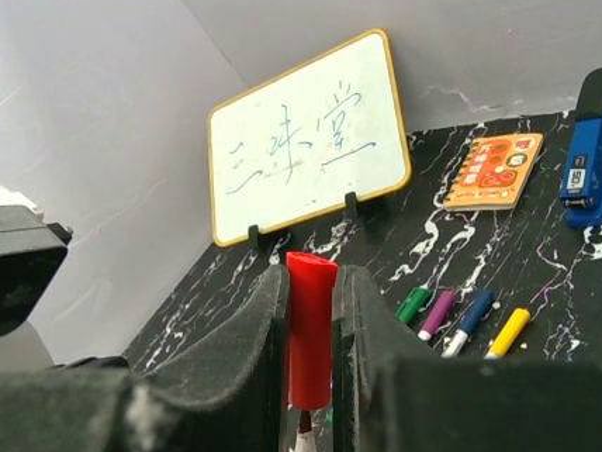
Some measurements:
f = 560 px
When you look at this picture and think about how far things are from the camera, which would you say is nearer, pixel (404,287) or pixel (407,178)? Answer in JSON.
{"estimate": "pixel (404,287)"}

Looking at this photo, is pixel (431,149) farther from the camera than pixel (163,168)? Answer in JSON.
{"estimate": false}

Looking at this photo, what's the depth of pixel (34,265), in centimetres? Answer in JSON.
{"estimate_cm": 18.3}

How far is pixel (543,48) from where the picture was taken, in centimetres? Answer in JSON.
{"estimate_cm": 55.5}

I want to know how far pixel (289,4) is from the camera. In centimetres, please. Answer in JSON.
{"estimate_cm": 72.8}

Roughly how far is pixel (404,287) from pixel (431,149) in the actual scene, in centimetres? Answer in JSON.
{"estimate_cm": 22.0}

